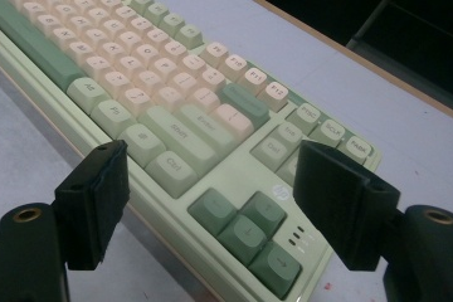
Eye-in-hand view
The real width of the Ctrl key at pixel (170, 171) is roughly 2.2 cm.
